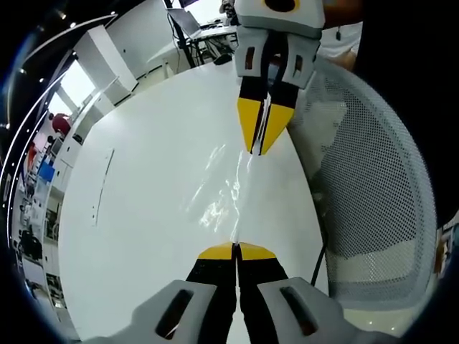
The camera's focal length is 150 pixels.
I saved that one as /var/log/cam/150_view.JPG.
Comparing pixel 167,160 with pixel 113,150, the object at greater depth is pixel 113,150.
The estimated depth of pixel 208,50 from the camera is 1473 millimeters.
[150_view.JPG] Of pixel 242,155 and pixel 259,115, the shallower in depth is pixel 259,115.
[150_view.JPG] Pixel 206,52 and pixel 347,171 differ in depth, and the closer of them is pixel 347,171.
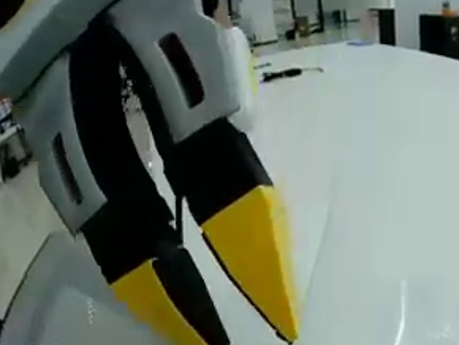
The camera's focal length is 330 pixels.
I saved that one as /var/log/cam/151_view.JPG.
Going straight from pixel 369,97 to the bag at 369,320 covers 673 millimeters.
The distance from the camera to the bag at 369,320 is 261 millimeters.
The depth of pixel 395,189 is 426 millimeters.
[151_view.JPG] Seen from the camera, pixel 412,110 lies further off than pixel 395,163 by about 194 millimeters.
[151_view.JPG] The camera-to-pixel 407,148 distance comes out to 524 millimeters.
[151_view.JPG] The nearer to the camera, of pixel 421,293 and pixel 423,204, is pixel 421,293.
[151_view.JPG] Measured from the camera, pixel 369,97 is 799 millimeters away.
